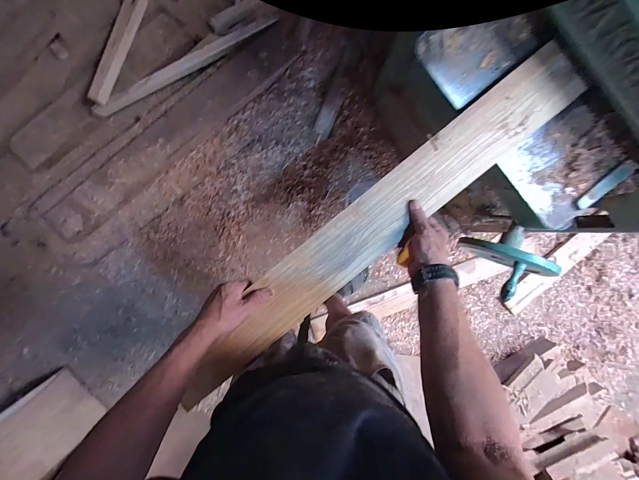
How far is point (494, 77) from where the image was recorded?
19.93 inches

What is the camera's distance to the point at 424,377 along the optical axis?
388 millimetres

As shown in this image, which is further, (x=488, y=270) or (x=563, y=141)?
(x=488, y=270)

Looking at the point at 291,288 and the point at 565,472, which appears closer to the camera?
the point at 291,288

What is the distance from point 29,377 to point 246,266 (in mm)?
1003

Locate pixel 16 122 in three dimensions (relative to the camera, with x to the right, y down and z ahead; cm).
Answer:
(-120.1, -46.6, 107.4)

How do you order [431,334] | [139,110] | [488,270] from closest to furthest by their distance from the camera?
[431,334] → [139,110] → [488,270]

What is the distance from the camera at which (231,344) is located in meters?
0.515

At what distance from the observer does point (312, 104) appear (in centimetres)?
116.7

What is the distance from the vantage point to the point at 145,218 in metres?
1.154

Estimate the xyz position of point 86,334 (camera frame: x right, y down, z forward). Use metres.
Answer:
(-1.014, 0.411, 1.182)

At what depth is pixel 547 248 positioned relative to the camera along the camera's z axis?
49.48 inches

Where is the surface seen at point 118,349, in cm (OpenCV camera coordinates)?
(-89.0, 48.3, 119.8)

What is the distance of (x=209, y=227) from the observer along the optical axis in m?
1.235

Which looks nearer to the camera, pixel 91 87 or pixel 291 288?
pixel 291 288

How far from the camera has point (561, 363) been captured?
117.7 centimetres

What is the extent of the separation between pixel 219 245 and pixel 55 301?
727mm

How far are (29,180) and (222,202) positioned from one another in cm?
77.5

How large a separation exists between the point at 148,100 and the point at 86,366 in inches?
45.48

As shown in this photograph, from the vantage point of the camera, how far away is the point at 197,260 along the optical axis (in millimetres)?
1239

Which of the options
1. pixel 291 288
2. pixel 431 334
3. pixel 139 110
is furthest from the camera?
pixel 139 110

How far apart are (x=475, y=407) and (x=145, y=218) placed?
1.278 meters

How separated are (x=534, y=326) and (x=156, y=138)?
185.6 centimetres
